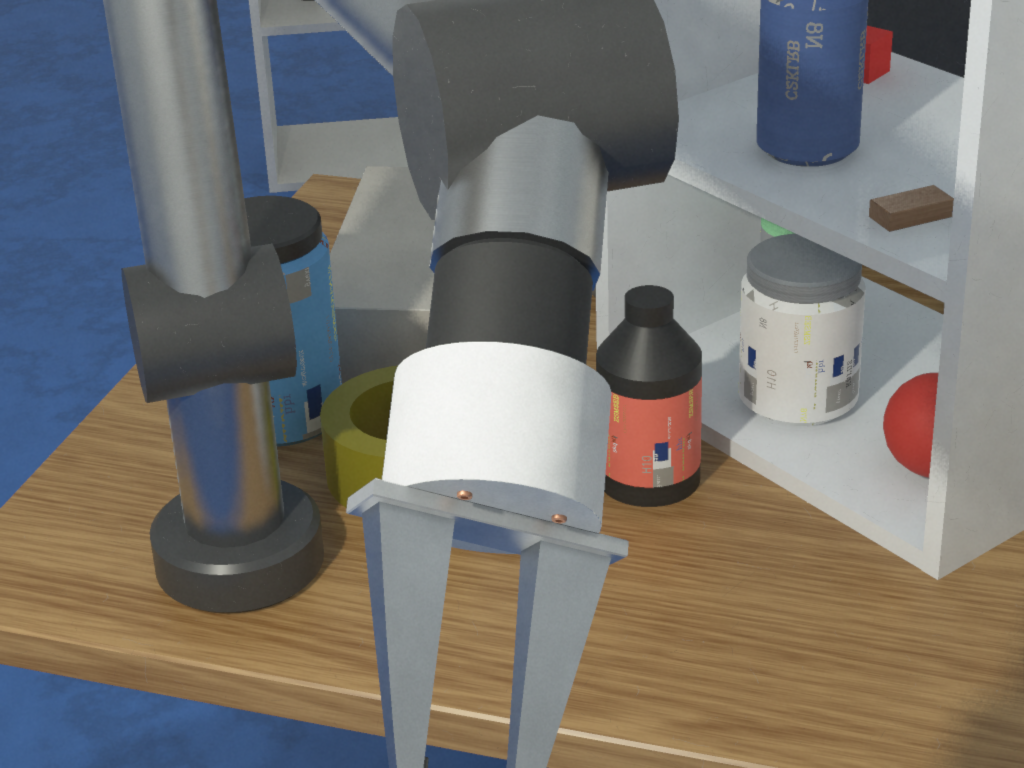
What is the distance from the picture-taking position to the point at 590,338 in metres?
1.416

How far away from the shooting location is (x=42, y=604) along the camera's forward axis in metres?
1.166

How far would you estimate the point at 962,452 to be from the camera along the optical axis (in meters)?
1.118

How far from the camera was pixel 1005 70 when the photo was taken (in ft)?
3.288

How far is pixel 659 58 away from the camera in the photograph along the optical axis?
0.681 m

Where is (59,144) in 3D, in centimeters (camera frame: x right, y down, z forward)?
(-81.5, -43.2, 354.3)

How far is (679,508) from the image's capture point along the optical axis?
4.029 feet

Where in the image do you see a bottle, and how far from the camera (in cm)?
(652, 403), 119.1 cm

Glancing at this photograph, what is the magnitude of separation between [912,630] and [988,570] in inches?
3.03

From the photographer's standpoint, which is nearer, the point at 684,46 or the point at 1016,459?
the point at 1016,459

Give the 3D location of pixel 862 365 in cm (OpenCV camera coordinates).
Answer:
(24.0, -1.3, 134.4)

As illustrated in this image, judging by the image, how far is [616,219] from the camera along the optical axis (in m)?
1.299

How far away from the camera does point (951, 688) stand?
1.071 meters

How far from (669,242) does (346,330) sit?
229 millimetres

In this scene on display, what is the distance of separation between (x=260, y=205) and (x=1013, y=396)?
1.614 feet

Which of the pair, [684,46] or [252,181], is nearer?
[684,46]

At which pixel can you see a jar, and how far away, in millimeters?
(800, 331), 1238 millimeters

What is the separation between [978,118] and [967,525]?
0.867 ft

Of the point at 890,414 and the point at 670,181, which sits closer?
the point at 890,414
